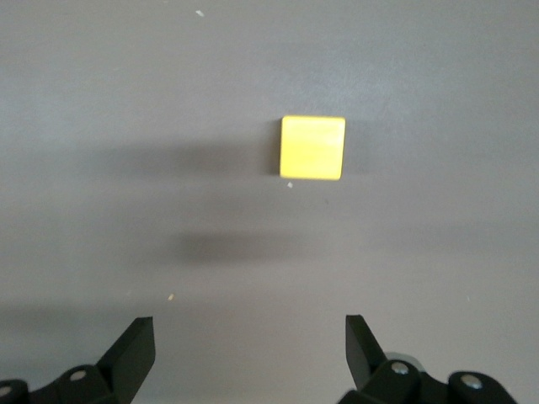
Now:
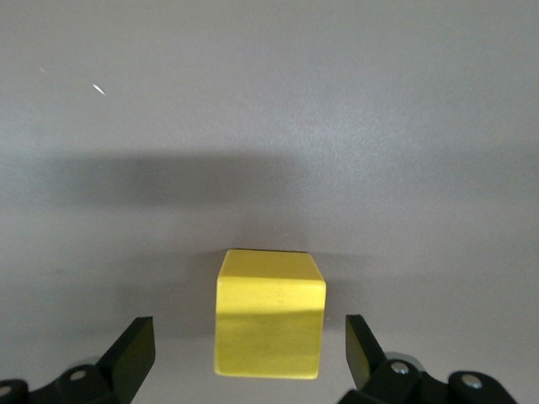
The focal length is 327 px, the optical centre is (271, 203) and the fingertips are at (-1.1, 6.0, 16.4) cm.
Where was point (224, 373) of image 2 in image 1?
[286, 174]
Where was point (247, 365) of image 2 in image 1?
[298, 169]
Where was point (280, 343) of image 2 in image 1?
[317, 156]
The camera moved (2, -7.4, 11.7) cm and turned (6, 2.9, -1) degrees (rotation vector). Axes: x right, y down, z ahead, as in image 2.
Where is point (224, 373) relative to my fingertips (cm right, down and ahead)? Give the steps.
Match in image 1: (286, 174)
Lens distortion: small
With the camera's turn undone = (286, 174) rotated by (-6, -2.9, 1) degrees = (270, 208)
Parallax in y = 208 - 373 = -165 px
Pixels from centre = 208 - 203 = 5 px
Depth = (focal length * move down - pixels from centre * move ahead) / parallax = (327 * (-7.4) - 5 * 11.7) / (-165) = (-2419.8 - 58.5) / (-165) = -2478.3 / (-165) = 15.0 cm
Right of the camera = (x - centre x) * depth / focal length = (224 - 271) * 15.0 / 327 = -2.2 cm
Down from the camera = (y - centre y) * depth / focal length = (373 - 203) * 15.0 / 327 = 7.8 cm
From the fingertips = (right, down, depth) - fingertips = (-2.2, 7.8, 15.0) - (-1.1, 6.0, 16.4) = (-1.1, 1.8, -1.4) cm
Would the fingertips close on that exact spot? maybe
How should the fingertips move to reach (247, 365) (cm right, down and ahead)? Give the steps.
Match in image 1: (298, 169)
Lens distortion: small
With the camera's turn undone = (298, 169) rotated by (-6, -2.9, 1) degrees = (282, 204)
Parallax in y = 204 - 365 = -161 px
Pixels from centre = 204 - 203 = 1 px
Depth = (focal length * move down - pixels from centre * move ahead) / parallax = (327 * (-7.4) - 1 * 11.7) / (-161) = (-2419.8 - 11.7) / (-161) = -2431.5 / (-161) = 15.1 cm
Right of the camera = (x - centre x) * depth / focal length = (247 - 271) * 15.1 / 327 = -1.1 cm
Down from the camera = (y - centre y) * depth / focal length = (365 - 203) * 15.1 / 327 = 7.5 cm
From the fingertips = (right, down, depth) - fingertips = (-1.1, 7.5, 15.1) - (-1.1, 6.0, 16.4) = (0.0, 1.5, -1.3) cm
Would the fingertips close on that exact spot? maybe
